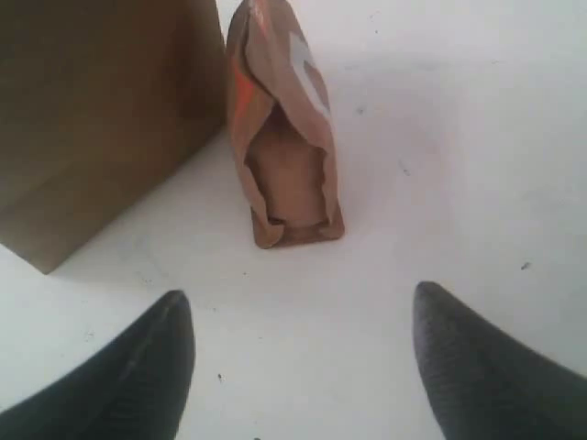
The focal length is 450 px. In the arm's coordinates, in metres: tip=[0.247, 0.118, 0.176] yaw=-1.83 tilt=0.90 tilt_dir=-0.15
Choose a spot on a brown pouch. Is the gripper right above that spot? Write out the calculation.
Brown pouch: at (278, 96)
Spot straight below the gripper: (326, 409)
Offset right in the picture ≈ -0.013 m
Offset up in the picture ≈ 0.121 m
Picture right, in the arm's axes = (cos(yaw), sin(yaw)) = (cos(-1.83), sin(-1.83)) = (-0.256, -0.967)
Picture up, in the arm's axes = (-sin(yaw), cos(yaw)) = (0.967, -0.256)
Move = offset right × picture right + offset up × picture up = -0.013 × (-0.256, -0.967) + 0.121 × (0.967, -0.256) = (0.120, -0.018) m
Target = tip + move = (0.247, 0.118) + (0.120, -0.018) = (0.367, 0.100) m
Length of the move = √(0.120² + (-0.018)²) = 0.121 m
Lined up (within 0.02 m)? 0.121 ≥ 0.02, so no
